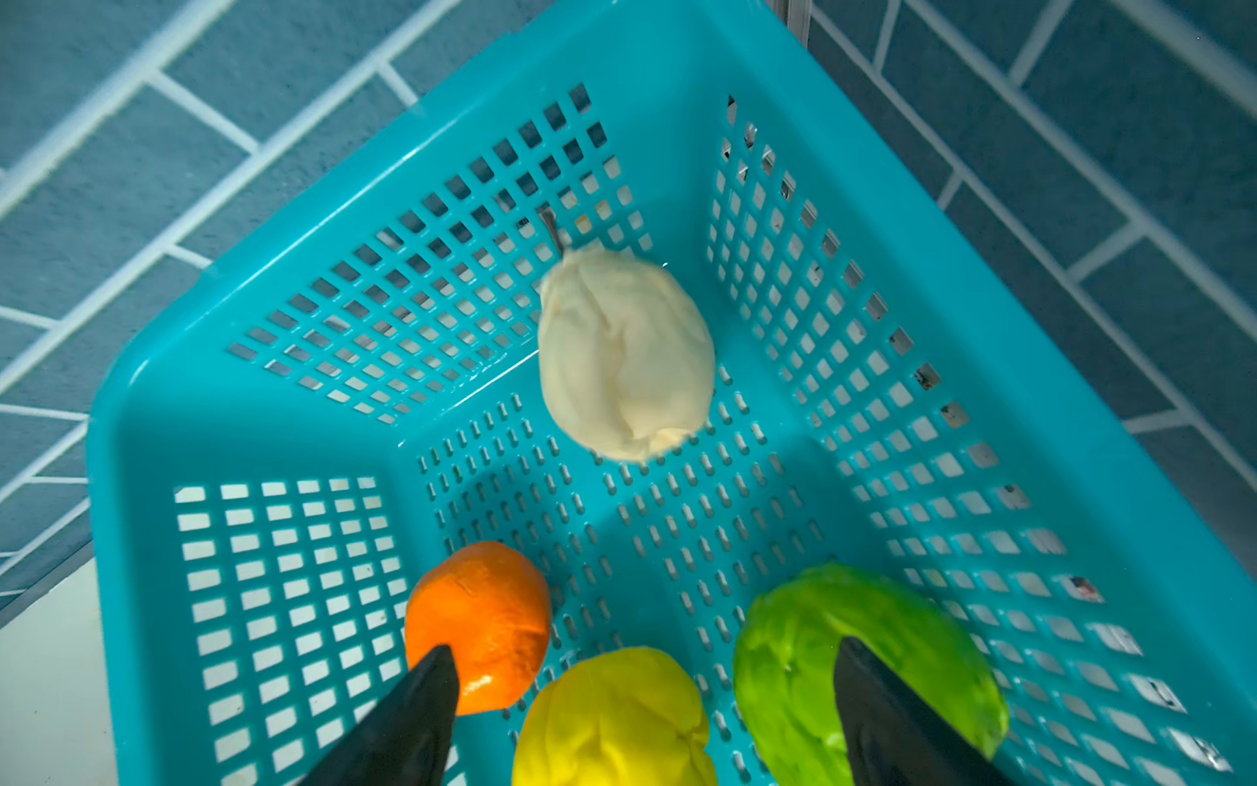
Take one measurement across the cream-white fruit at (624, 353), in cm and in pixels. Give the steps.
Real span: about 6.8 cm
Edge pixels: (539, 353), (714, 353)
Span in pixels = 714 - 539 = 175 px
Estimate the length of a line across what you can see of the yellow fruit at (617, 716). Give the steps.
Real span: about 6.1 cm
Edge pixels: (527, 716), (707, 716)
Span in pixels = 707 - 527 = 180 px
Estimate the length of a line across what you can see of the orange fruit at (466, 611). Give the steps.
Real span: about 5.9 cm
Edge pixels: (427, 574), (535, 676)
Span in pixels = sqrt((535 - 427)^2 + (676 - 574)^2) = 149 px
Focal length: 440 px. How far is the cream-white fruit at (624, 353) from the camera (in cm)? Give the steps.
Distance from the camera = focal length * real span / span in pixels = 440 * 6.8 / 175 = 17.1 cm
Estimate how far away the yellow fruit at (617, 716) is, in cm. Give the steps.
Distance from the camera = focal length * real span / span in pixels = 440 * 6.1 / 180 = 14.9 cm
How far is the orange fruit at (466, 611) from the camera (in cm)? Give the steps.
Distance from the camera = focal length * real span / span in pixels = 440 * 5.9 / 149 = 17.4 cm
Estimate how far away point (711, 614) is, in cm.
19.4
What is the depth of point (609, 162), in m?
0.174
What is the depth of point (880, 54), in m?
0.207
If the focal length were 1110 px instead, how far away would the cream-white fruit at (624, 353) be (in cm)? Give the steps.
Distance from the camera = focal length * real span / span in pixels = 1110 * 6.8 / 175 = 43.1 cm
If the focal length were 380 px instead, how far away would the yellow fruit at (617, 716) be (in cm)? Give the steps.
Distance from the camera = focal length * real span / span in pixels = 380 * 6.1 / 180 = 12.9 cm
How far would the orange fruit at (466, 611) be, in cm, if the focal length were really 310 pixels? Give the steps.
Distance from the camera = focal length * real span / span in pixels = 310 * 5.9 / 149 = 12.3 cm
